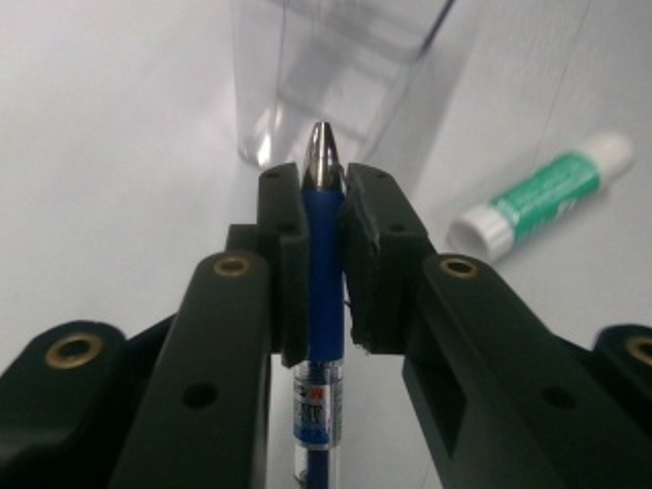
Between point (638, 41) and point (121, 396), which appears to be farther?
point (638, 41)

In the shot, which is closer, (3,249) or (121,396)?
(121,396)

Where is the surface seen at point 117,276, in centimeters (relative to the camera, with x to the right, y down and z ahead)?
(-9.2, 1.4, 18.8)

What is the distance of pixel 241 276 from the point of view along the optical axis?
0.238 ft

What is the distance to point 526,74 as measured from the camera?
0.869 feet

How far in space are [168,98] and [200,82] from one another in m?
0.020

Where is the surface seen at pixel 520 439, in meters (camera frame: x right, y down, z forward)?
(0.021, 0.022, 0.050)

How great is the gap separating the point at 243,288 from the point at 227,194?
147 millimetres

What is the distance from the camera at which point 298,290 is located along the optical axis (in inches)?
3.12

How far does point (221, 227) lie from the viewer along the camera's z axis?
204 millimetres

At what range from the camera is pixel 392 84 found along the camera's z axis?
9.72 inches

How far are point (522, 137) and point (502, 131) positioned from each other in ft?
0.038

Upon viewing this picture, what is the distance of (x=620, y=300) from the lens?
22.5 cm

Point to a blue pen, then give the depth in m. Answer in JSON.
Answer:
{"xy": [322, 253], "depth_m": 0.094}

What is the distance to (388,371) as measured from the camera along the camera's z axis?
194mm

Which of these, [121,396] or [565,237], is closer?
[121,396]

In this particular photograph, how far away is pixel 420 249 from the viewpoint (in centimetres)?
8.1

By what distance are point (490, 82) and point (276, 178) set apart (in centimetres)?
20.5
